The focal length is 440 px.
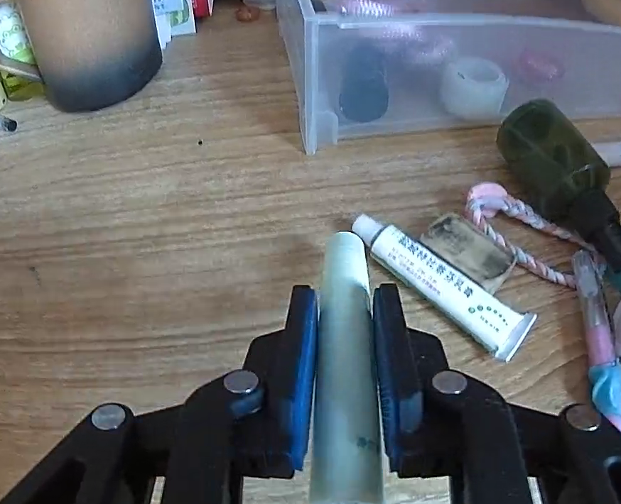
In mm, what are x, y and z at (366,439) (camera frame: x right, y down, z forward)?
(11, 38, 82)

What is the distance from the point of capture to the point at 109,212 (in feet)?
0.663

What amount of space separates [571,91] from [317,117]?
0.159 metres

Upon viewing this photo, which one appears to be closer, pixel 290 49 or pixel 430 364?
pixel 430 364

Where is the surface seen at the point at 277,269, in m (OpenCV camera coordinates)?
(-0.014, 0.007, 0.184)

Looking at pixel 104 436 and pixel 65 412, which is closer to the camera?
pixel 104 436

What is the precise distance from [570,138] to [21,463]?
27.6 cm

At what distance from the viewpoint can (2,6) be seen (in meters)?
0.198

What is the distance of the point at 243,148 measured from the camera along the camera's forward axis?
227 mm

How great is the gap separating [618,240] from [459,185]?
8.6cm

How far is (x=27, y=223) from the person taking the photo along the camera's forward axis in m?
0.198

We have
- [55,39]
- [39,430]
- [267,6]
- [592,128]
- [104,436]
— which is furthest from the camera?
[267,6]

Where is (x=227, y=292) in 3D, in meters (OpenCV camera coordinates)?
(-0.034, 0.017, 0.177)

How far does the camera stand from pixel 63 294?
174mm

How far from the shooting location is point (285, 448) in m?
0.067

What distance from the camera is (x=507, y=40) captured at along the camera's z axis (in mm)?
182

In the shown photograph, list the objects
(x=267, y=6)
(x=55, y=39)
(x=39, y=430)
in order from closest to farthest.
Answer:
1. (x=39, y=430)
2. (x=55, y=39)
3. (x=267, y=6)

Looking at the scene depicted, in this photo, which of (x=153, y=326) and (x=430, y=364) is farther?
(x=153, y=326)

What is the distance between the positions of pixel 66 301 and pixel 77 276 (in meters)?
0.013

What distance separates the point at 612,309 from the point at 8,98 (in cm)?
40.6

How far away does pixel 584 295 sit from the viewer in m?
0.159

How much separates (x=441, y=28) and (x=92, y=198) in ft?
0.631

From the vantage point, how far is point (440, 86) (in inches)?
8.03
